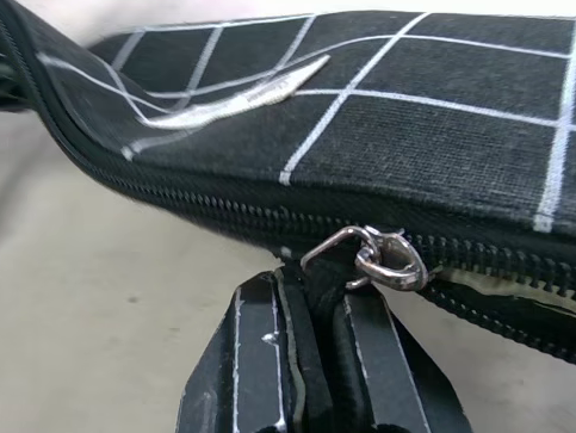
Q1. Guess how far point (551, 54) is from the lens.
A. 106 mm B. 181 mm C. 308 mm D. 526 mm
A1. A

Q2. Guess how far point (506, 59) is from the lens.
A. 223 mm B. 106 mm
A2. B

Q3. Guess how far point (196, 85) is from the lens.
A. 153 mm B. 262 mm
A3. A

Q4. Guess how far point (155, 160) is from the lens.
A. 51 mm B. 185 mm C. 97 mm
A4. C

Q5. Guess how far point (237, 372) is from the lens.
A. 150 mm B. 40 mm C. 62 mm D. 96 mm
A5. C

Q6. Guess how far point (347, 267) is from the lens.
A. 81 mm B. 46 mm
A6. A

